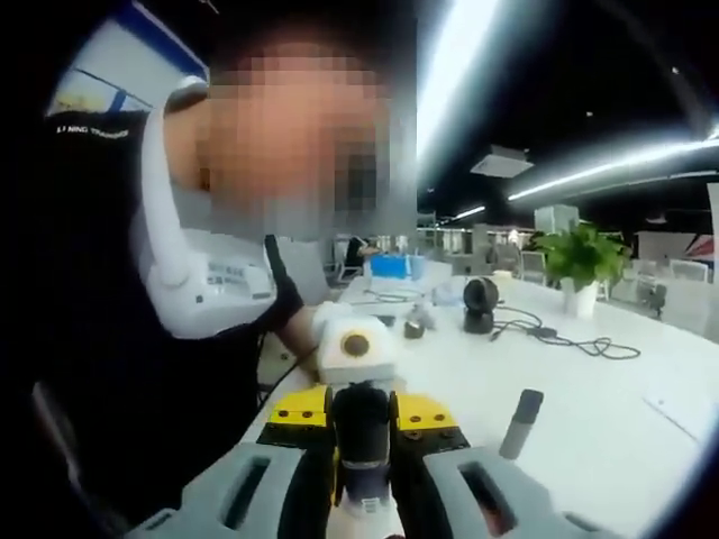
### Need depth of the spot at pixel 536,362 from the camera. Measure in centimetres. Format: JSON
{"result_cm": 39.9}

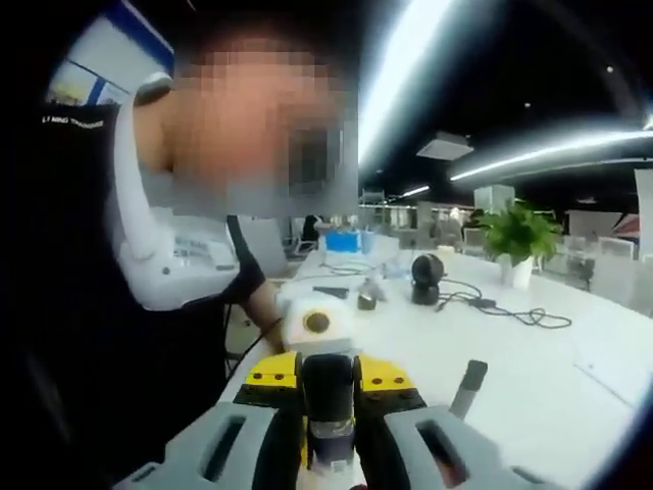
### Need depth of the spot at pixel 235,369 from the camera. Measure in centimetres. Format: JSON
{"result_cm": 30.2}

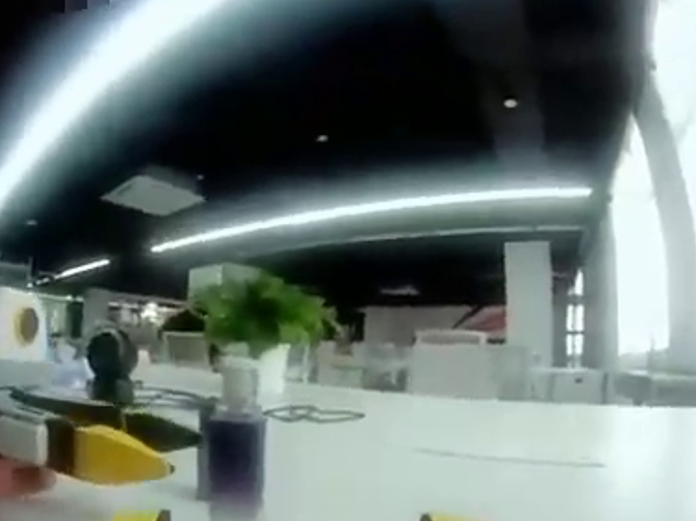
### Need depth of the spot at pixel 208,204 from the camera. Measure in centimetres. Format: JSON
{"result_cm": 465.0}

